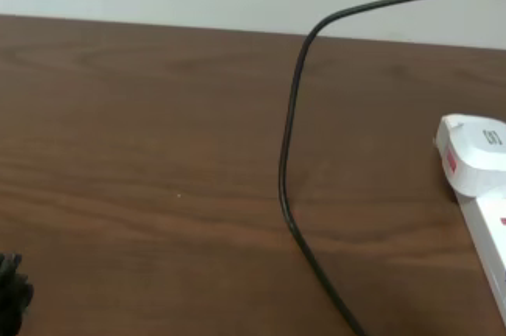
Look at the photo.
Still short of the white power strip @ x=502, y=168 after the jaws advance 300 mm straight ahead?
No
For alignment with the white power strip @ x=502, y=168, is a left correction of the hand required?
No
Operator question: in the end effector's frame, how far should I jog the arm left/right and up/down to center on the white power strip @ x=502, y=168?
Right by 152 mm, then down by 93 mm
